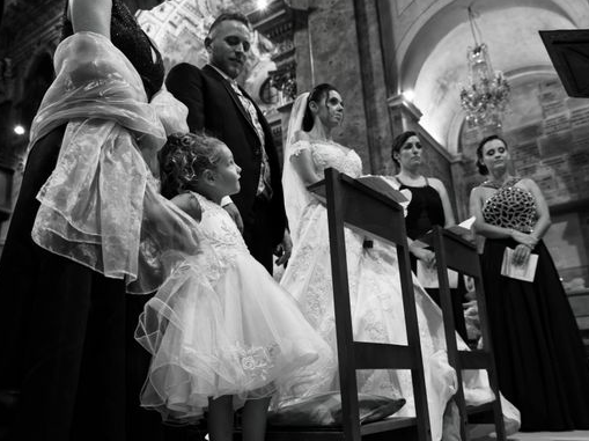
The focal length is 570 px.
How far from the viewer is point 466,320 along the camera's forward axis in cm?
480

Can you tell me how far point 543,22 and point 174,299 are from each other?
7.77m

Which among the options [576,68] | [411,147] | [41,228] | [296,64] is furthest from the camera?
[296,64]

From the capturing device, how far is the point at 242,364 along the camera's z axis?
1.64 metres

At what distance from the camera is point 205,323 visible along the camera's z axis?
5.45 feet

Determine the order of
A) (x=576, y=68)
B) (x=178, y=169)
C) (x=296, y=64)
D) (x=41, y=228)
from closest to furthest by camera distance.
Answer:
(x=41, y=228)
(x=178, y=169)
(x=576, y=68)
(x=296, y=64)

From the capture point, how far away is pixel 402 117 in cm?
701

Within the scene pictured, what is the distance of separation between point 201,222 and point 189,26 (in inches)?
436

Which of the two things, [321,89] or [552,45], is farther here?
[321,89]

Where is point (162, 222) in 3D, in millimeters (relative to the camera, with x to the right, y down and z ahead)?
(-365, 7, 1559)

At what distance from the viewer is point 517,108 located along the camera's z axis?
402 inches

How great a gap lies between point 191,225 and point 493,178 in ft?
11.6

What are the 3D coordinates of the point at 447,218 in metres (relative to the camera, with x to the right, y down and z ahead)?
(1.13, -0.02, 4.27)

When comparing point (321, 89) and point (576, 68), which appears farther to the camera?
point (321, 89)

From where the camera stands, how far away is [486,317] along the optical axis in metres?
3.37

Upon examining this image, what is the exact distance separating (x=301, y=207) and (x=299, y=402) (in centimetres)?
127

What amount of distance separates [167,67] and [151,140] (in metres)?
11.2

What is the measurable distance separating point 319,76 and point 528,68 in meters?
4.52

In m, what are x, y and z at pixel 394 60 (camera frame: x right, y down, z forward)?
(1.26, -2.02, 7.29)

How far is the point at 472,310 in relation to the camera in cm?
489

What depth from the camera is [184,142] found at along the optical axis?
2.04 m

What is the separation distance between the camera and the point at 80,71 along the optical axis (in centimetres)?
147
